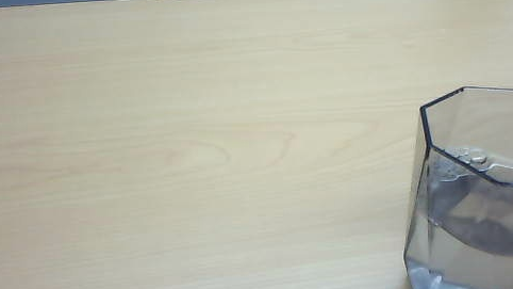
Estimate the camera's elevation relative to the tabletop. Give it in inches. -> 8.4
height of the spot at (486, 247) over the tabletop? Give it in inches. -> 2.6
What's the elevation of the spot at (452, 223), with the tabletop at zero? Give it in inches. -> 2.8
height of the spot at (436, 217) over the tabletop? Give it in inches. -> 2.7
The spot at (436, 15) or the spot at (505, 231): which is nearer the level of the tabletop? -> spot at (436, 15)
